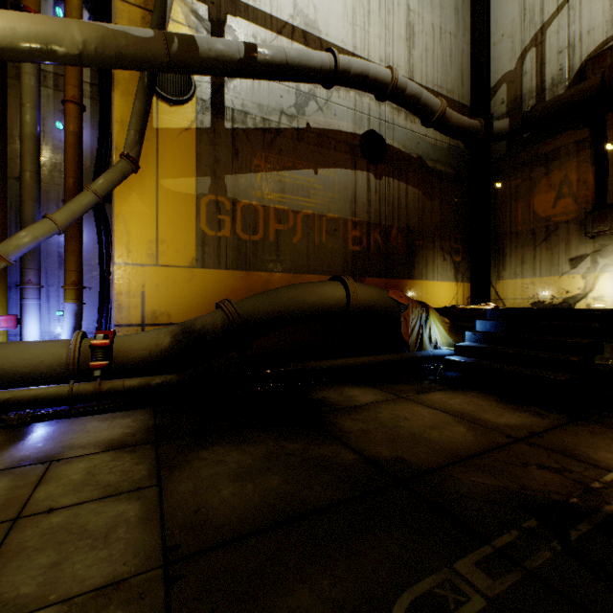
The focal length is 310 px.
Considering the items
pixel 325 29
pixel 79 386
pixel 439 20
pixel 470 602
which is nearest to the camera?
pixel 470 602

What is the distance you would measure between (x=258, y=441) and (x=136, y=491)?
104 centimetres

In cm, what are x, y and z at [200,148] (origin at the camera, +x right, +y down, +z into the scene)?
(-201, -300, 583)

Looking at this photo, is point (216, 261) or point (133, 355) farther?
point (216, 261)

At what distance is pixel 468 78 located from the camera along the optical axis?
9469mm

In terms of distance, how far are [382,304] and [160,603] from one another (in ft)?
18.5

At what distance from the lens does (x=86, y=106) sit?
17.7 ft

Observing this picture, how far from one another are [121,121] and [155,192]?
124cm

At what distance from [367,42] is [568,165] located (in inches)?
228

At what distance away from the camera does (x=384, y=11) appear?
792cm

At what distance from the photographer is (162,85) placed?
548 cm

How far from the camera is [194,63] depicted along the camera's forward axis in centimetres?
473

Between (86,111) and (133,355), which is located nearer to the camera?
(133,355)

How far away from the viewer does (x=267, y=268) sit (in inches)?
254

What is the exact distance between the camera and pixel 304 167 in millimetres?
6848

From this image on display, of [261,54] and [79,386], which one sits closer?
[79,386]

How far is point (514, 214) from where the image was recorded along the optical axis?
28.0 ft

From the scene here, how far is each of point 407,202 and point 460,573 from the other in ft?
27.0

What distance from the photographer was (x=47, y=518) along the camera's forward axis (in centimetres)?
179

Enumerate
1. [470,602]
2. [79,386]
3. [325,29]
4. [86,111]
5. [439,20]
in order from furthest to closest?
1. [439,20]
2. [325,29]
3. [86,111]
4. [79,386]
5. [470,602]

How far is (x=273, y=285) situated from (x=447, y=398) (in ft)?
12.8

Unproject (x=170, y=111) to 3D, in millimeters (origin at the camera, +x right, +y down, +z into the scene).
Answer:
(-2473, -3557, 5594)

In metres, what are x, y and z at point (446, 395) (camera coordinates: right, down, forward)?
(1.96, 1.24, 4.28)
